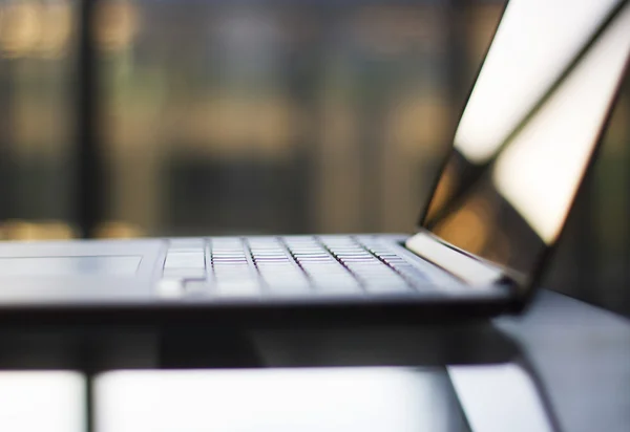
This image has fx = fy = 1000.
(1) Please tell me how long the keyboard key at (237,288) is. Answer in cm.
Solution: 1.6 cm
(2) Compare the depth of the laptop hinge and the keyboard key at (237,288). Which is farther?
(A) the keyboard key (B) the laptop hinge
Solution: B
